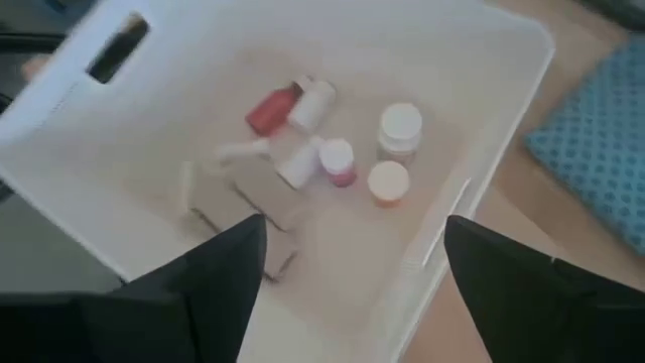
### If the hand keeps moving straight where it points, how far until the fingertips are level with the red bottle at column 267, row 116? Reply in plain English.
The gripper's remaining advance to be level with the red bottle at column 267, row 116 is 0.373m.

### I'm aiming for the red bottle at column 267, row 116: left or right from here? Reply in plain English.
The red bottle at column 267, row 116 lies to the gripper's left.

